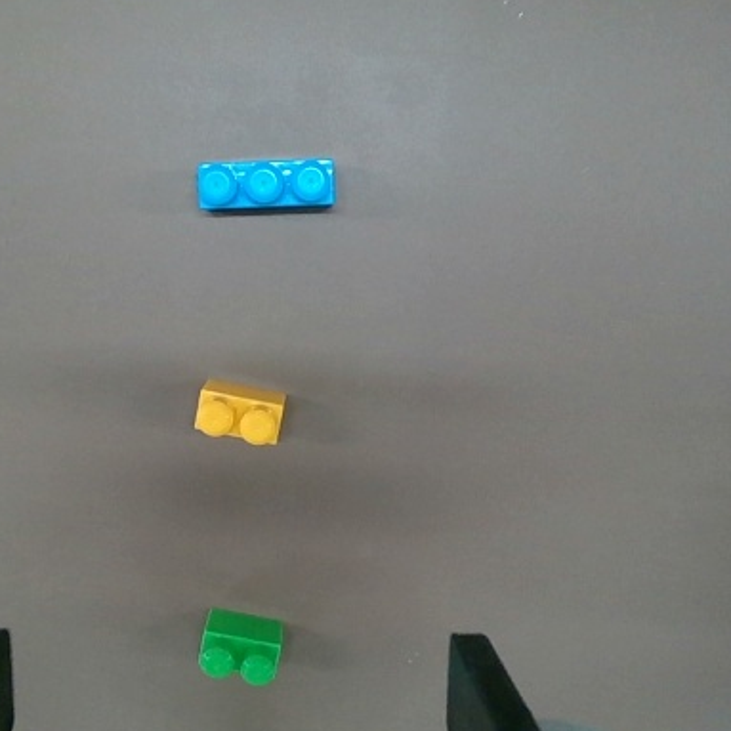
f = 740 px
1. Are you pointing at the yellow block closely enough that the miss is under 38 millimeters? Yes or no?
yes
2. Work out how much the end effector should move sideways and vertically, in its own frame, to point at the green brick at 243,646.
left: 20 millimeters; down: 191 millimeters
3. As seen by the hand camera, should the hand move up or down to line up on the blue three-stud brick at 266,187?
up
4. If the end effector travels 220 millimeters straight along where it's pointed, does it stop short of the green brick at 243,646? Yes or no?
yes
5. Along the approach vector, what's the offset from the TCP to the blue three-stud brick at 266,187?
roughly 351 millimeters
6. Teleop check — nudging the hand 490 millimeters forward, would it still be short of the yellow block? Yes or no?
no
